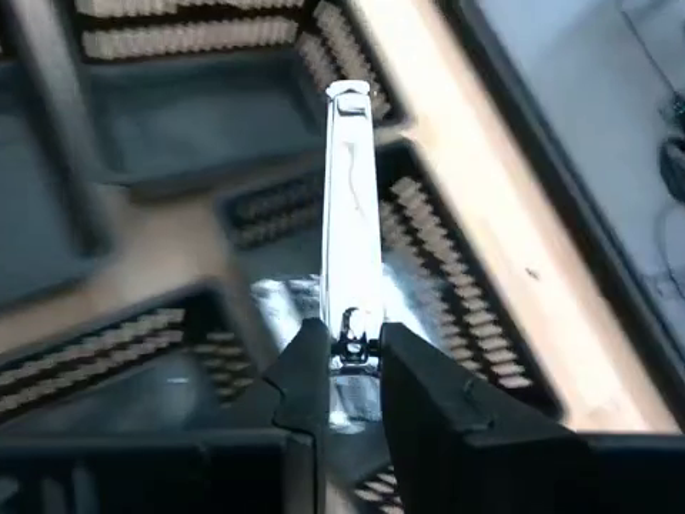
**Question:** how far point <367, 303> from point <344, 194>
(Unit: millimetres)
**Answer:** 28 millimetres

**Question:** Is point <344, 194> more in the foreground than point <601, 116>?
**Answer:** Yes

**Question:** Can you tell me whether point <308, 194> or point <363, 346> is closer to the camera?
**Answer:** Point <363, 346>

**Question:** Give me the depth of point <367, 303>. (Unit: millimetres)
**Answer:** 105 millimetres

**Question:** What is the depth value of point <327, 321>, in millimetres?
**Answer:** 103 millimetres

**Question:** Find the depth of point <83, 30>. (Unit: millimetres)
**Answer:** 218 millimetres

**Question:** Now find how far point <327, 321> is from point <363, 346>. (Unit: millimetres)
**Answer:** 9 millimetres

